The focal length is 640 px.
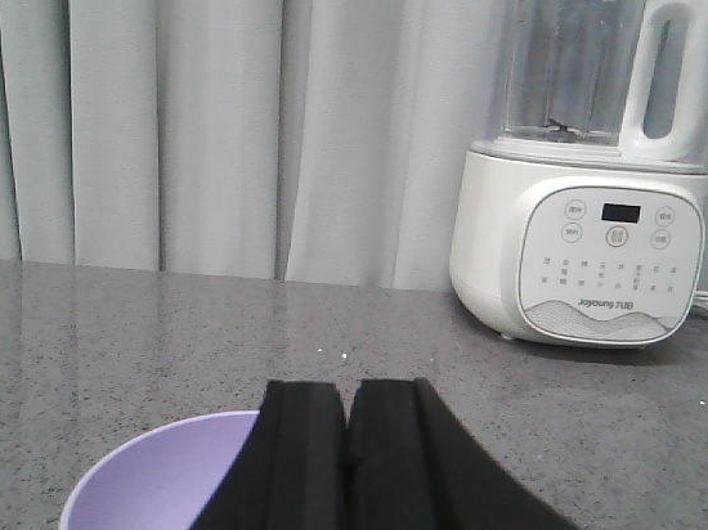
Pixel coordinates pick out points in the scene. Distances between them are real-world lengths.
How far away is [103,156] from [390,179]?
0.309 metres

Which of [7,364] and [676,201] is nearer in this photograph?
[7,364]

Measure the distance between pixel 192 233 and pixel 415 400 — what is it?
25.54 inches

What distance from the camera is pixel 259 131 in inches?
26.85

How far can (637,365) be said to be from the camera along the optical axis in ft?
1.824

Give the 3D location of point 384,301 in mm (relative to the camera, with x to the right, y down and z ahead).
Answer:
(32, 39, 671)

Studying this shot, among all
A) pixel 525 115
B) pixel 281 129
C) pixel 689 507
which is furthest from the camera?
pixel 281 129

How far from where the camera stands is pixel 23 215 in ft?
2.296

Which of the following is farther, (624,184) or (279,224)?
(279,224)

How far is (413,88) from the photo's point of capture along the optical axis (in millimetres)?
700

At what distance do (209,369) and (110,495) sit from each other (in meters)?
0.228

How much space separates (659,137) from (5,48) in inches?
24.88

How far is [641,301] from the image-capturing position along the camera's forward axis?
53.5cm

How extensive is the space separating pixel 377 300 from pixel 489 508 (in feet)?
1.966

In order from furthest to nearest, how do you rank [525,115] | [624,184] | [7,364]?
[525,115]
[624,184]
[7,364]

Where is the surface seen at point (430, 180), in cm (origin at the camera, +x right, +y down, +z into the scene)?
(8.3, -9.2, 69.4)

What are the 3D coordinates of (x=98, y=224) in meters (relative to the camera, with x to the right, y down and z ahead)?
(-0.280, -0.045, 0.701)

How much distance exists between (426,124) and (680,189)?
263mm

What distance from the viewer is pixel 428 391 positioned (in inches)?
4.29

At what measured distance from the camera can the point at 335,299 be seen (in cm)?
66.8

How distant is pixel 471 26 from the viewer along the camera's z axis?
656mm

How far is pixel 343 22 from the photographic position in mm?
657

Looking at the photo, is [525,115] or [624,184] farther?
[525,115]
